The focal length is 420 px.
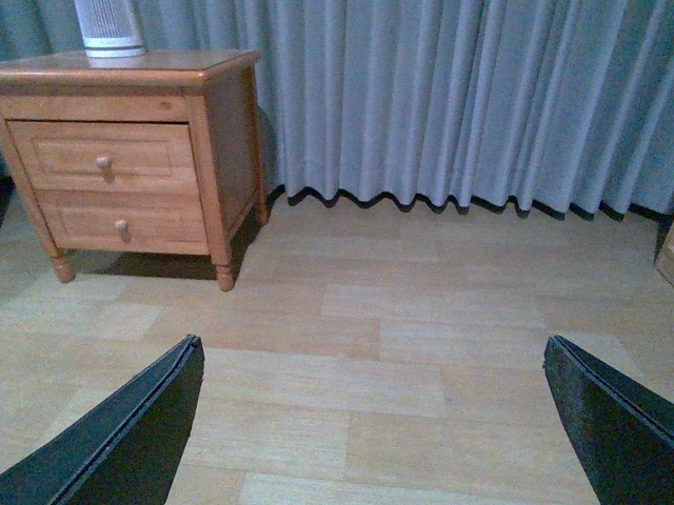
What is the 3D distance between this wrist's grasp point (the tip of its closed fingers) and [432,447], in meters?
0.657

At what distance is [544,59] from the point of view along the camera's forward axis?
3.389ft

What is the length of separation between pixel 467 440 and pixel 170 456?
0.697 m

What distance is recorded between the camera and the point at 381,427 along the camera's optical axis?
0.704 metres

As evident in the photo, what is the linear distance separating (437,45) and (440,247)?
54.4cm

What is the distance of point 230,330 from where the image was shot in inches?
35.57

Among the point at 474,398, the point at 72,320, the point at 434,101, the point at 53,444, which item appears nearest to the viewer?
the point at 53,444

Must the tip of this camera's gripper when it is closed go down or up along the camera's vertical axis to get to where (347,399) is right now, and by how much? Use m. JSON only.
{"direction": "down", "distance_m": 0.234}

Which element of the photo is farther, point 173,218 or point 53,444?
point 173,218

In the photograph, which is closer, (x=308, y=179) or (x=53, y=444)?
(x=53, y=444)

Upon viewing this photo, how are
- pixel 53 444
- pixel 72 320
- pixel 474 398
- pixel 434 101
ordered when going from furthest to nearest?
pixel 434 101 > pixel 72 320 > pixel 474 398 > pixel 53 444

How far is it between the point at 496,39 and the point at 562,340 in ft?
3.747

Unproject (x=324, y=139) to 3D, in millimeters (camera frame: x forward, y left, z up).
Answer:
(1263, 37, 356)

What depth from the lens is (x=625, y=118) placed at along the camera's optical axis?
106.5 centimetres

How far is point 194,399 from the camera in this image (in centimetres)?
9.5

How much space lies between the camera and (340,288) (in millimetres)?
1042

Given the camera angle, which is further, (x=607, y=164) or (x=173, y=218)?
(x=607, y=164)

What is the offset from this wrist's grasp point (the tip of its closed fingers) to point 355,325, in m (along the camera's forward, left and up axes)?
(0.828, -0.032, -0.128)

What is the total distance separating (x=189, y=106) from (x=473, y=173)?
0.812 metres

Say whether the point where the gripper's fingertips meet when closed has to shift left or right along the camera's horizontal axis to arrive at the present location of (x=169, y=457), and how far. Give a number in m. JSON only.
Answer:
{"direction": "left", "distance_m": 0.042}

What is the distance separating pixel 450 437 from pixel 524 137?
834mm

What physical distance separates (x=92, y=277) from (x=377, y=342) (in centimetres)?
74.9

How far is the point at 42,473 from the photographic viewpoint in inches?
2.39

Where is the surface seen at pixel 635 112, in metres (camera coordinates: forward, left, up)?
(1.060, -0.762, 0.372)

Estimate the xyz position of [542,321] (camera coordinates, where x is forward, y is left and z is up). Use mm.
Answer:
(953, -470, -146)

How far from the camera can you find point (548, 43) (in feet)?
3.327

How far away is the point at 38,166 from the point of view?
0.855 m
